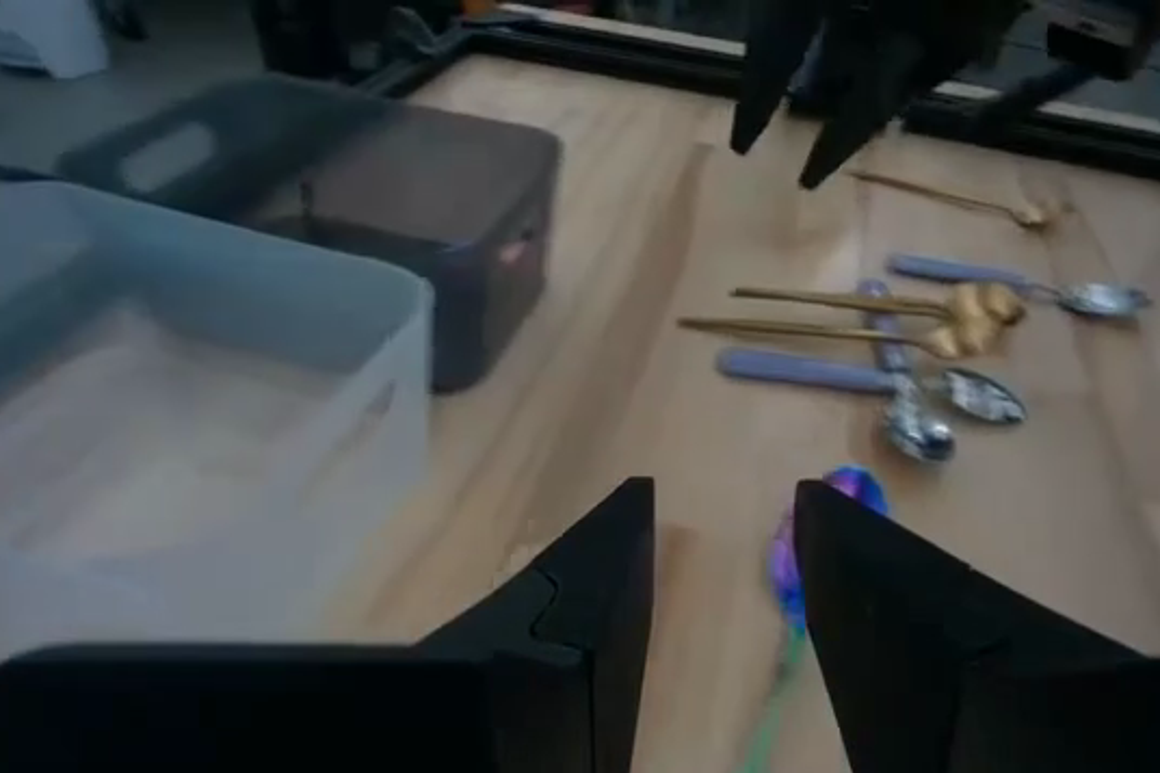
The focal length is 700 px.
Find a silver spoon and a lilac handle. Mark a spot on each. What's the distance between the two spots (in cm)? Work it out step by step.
Silver spoon: pixel (1106, 302), depth ≈ 45.1 cm
Lilac handle: pixel (745, 364), depth ≈ 36.8 cm
Difference in the image plane ≈ 24.8 cm
Depth difference = 45.1 − 36.8 = 8.3 cm
Straight-line distance = √(difference in the image plane² + depth difference²) = √(24.8² + 8.3²) = 26.2 cm
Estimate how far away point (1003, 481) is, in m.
0.34
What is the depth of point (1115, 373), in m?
0.41
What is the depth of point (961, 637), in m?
0.06
